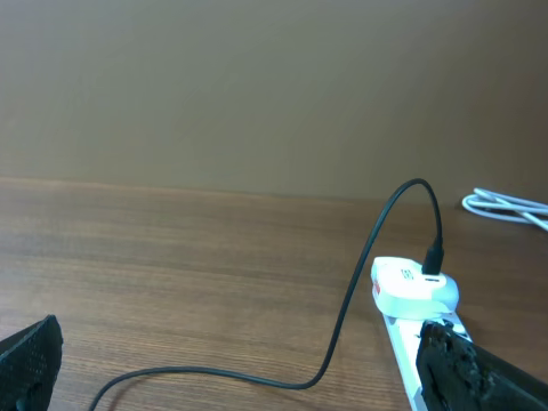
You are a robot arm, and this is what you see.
Find the distance between the socket at x=416, y=290 and the camera. Report lengths in m. About 0.341 m.
Roughly how far is the socket at x=416, y=290 from point x=270, y=67 in the actual scene (m)? About 0.378 m.
depth of point x=99, y=152
Report lengths in m. About 0.616 m.
Tell me the distance between the camera and point x=270, y=67. Report lengths in m. About 0.556 m.
how far point x=281, y=250 from point x=309, y=58
Report lengths in m. About 0.285 m.
